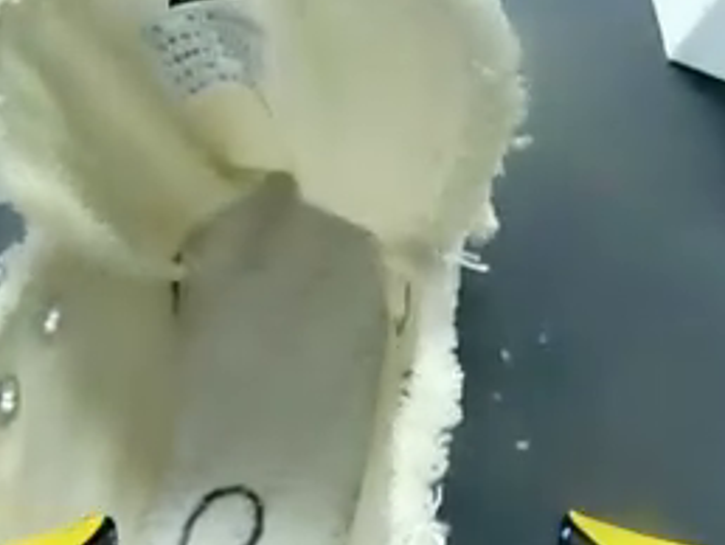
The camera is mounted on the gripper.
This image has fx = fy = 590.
Check if the surface at column 313, row 287 is closer to camera than the surface at column 181, row 515.

no

depth from camera for the shoe located at column 223, row 358
A rough figure will do.

18 cm

Okay, the surface at column 85, row 484 versus the surface at column 720, row 113: which one's closer to the camera?

the surface at column 85, row 484

Quick sanity check: the surface at column 259, row 459 more than 10 cm out from the camera?

yes

